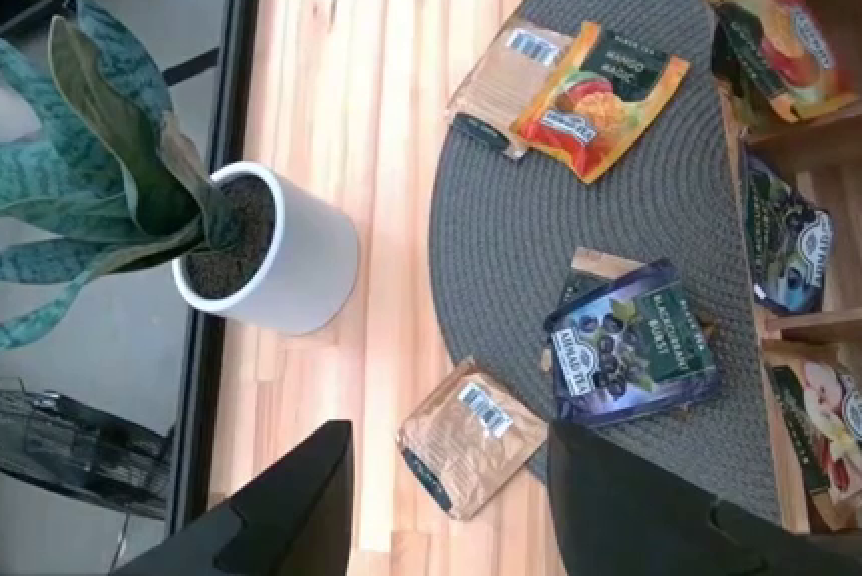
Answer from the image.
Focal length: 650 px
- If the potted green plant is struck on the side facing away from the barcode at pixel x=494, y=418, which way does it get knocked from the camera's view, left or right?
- right
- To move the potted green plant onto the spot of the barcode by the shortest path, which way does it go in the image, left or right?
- right
